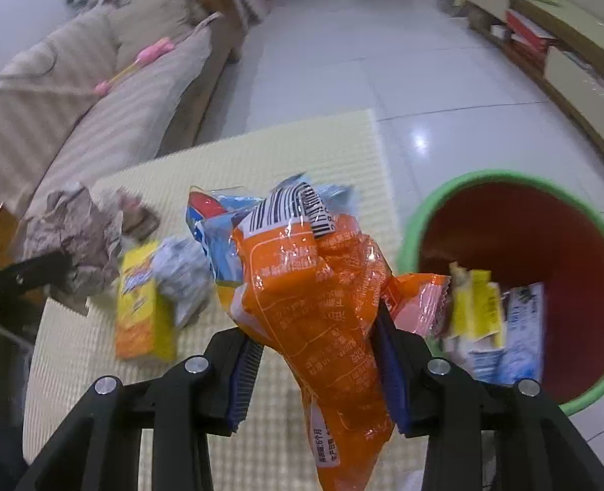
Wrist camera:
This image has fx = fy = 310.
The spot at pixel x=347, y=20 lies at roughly 1.83 m from the camera.
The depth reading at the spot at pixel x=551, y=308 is 0.30 m.
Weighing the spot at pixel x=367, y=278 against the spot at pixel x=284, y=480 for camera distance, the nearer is the spot at pixel x=367, y=278.
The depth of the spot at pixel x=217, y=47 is 1.37 m.
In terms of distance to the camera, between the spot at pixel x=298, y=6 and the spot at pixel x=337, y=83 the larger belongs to the spot at pixel x=298, y=6.
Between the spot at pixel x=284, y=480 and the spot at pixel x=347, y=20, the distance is 2.48 m.
